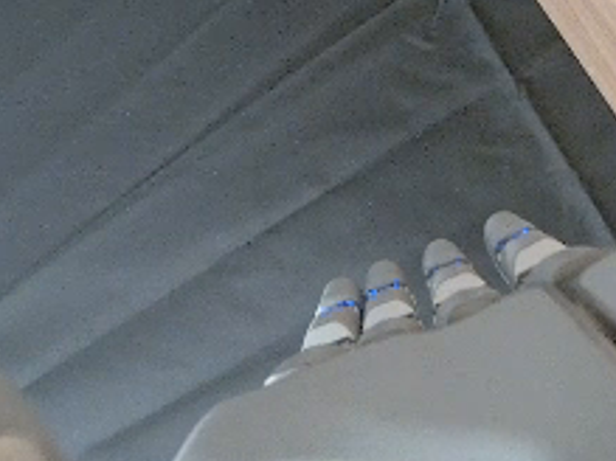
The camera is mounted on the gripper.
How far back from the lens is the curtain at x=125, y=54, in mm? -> The curtain at x=125, y=54 has a depth from the camera of 641 mm.
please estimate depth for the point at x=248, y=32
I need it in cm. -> The distance between the lens and the point at x=248, y=32 is 59.9 cm.
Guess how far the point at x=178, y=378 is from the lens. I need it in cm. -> Looking through the camera, the point at x=178, y=378 is about 62.3 cm away.
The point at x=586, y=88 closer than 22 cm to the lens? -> no
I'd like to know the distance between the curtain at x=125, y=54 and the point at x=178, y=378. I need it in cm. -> The real-world distance between the curtain at x=125, y=54 and the point at x=178, y=378 is approximately 29.7 cm.
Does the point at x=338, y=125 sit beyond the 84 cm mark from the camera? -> no
